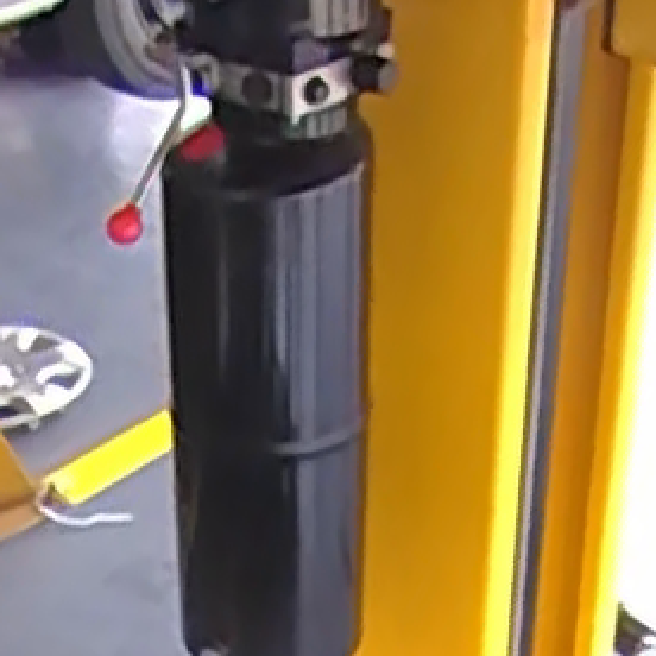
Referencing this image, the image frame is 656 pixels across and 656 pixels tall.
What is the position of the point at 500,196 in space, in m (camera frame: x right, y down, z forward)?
(0.150, -0.115, 1.353)

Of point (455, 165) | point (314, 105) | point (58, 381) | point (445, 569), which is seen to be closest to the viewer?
point (314, 105)

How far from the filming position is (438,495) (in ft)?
5.064

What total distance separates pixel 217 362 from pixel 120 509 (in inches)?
43.00

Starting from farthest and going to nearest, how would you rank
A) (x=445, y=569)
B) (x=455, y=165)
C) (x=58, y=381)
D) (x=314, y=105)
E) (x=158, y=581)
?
(x=58, y=381)
(x=158, y=581)
(x=445, y=569)
(x=455, y=165)
(x=314, y=105)

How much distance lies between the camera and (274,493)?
48.82 inches

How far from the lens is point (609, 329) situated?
1591 mm

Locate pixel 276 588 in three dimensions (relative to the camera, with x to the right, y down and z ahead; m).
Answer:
(-0.044, 0.224, 1.298)

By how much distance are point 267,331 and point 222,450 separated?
10.6 cm

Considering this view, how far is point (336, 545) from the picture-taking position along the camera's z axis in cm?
131.3

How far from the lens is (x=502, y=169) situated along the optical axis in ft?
4.406

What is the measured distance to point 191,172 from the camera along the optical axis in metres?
1.212

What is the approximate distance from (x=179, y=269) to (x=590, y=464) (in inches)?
23.20

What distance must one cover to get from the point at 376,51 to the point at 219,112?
140 millimetres

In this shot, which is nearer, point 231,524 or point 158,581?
point 231,524

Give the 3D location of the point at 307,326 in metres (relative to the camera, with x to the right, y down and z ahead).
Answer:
(-0.017, -0.001, 1.260)

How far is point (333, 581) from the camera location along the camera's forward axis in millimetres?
1337

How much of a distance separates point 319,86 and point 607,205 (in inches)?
17.35

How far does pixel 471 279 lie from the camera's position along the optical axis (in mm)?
1420

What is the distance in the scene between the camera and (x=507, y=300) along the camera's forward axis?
1.397 meters

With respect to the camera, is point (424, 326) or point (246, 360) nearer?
point (246, 360)

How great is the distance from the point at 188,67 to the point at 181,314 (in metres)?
0.211
